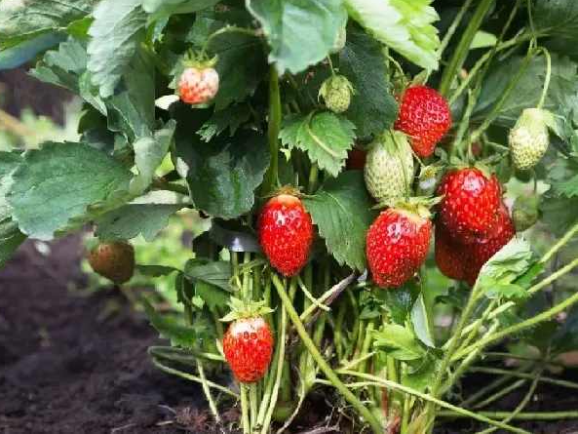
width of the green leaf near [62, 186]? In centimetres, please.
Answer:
5.3 centimetres
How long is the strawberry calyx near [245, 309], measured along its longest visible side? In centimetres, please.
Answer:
2.6 centimetres
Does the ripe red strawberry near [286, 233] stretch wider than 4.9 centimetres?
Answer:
No
